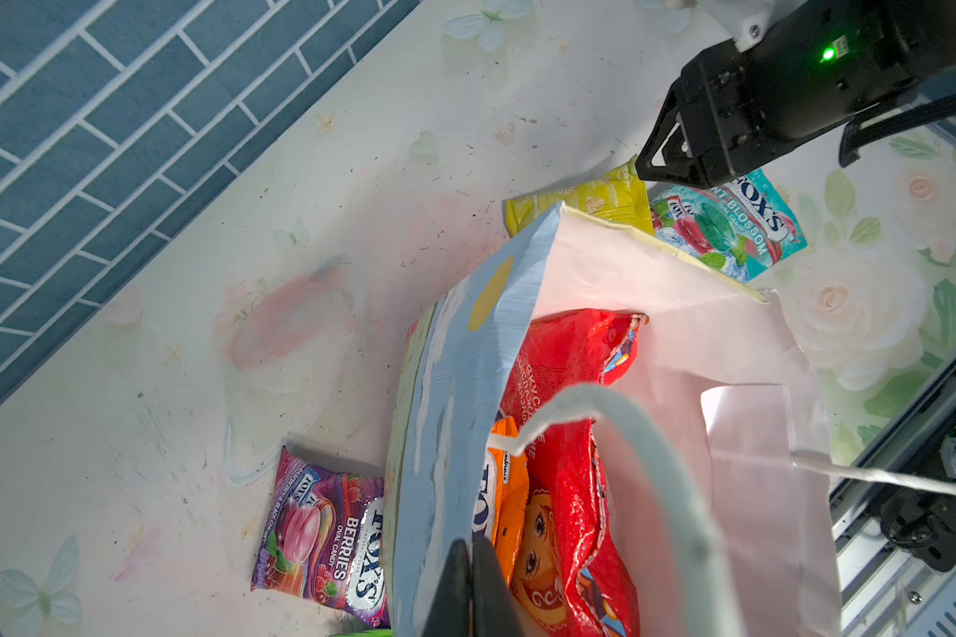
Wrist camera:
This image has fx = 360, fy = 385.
Would sliding the red pack at x=572, y=587 rightward in the image start closing the horizontal gap to the teal pack at x=732, y=224?

yes

In this photo, which edge of the teal pack at x=732, y=224 faces toward the red pack at x=572, y=587: left or right?

left

With a dark bar growing down from the image's top, would the teal pack at x=732, y=224 stay uncovered longer than the red pack at x=572, y=587?

no

Rebuilding this photo as paper cutout layers, should the red pack at x=572, y=587 be placed behind the teal pack at x=732, y=224?

no

